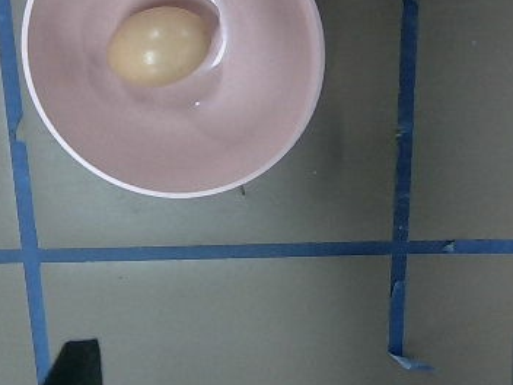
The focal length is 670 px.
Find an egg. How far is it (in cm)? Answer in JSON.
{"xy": [161, 44], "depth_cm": 34.5}
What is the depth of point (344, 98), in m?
0.393
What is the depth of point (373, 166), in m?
0.406
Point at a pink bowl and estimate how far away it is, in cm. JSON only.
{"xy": [198, 136], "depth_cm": 37.4}
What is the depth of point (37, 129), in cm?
39.3
